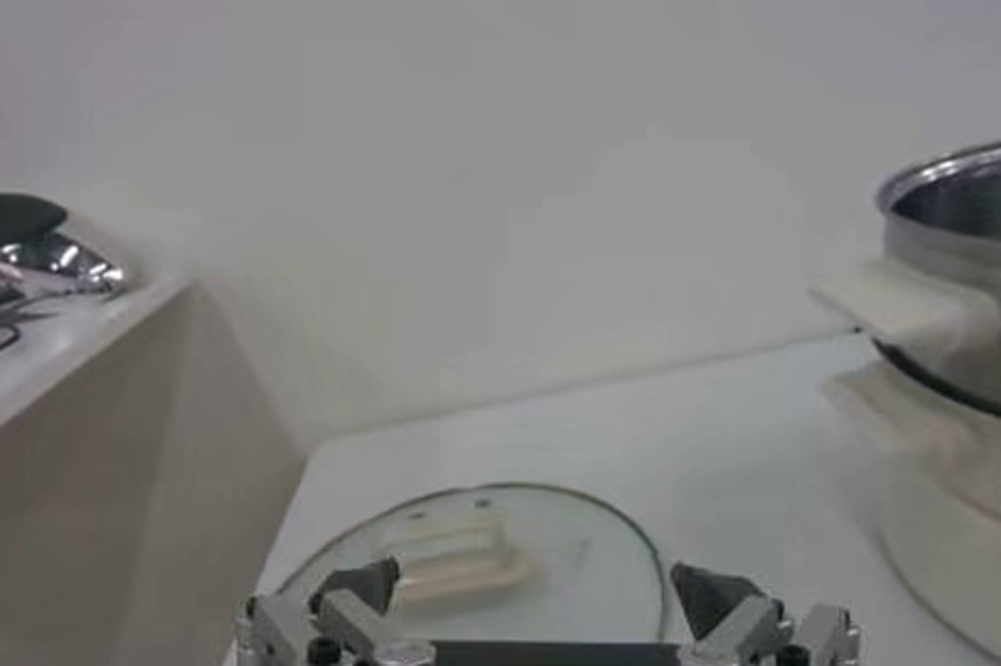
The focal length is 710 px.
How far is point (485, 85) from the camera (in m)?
0.611
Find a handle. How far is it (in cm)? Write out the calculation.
Location: (919, 310)
Edge pixels: (824, 279), (995, 339)
Span in pixels = √((995 - 824)² + (339 - 279)²) = 181 px
Physical span ≈ 8.1 cm
Distance from the camera = focal length × physical span / span in pixels = 710 × 8.1 / 181 = 31.8 cm
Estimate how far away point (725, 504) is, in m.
0.520
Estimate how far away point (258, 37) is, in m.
0.586
